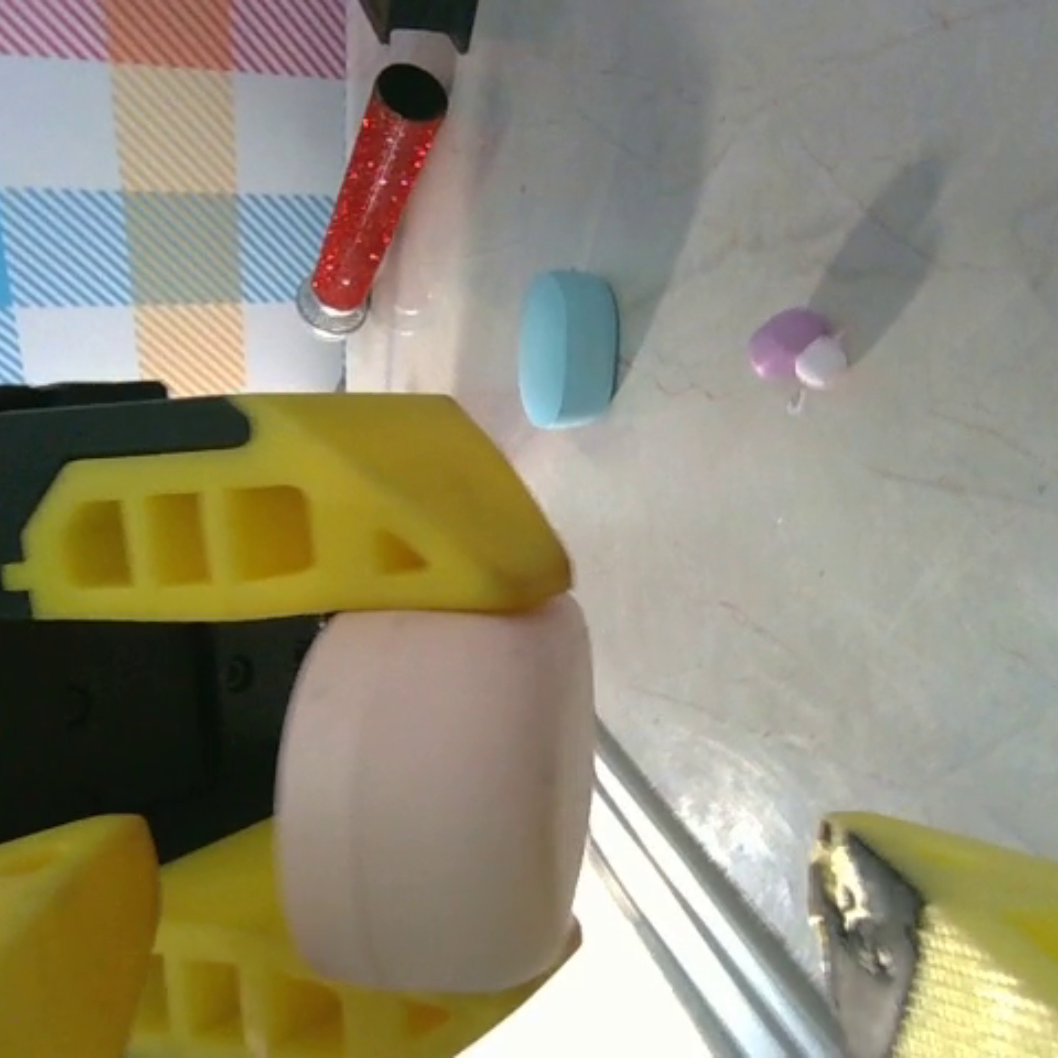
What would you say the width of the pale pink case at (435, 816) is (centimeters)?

3.3 cm.

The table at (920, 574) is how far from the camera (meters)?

0.207 m.

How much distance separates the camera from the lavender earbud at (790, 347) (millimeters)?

224 mm.

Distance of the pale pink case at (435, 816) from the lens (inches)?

3.2 in.

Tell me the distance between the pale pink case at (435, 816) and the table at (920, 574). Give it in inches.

6.7 in.

